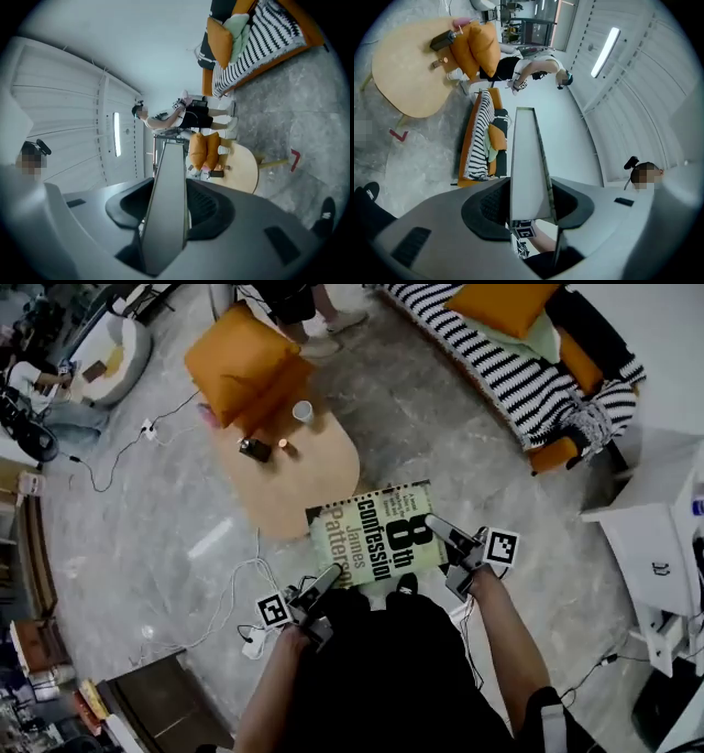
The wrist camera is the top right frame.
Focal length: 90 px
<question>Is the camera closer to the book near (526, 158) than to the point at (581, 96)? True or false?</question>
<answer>True</answer>
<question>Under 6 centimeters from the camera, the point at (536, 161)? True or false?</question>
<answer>False</answer>
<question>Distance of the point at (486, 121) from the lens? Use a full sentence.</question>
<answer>The distance from the camera to the point at (486, 121) is 116.5 centimeters.</answer>
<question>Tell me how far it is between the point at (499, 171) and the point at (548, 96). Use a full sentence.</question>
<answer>In the real scene, the point at (499, 171) and the point at (548, 96) are separated by 227.6 centimeters, point to point.</answer>
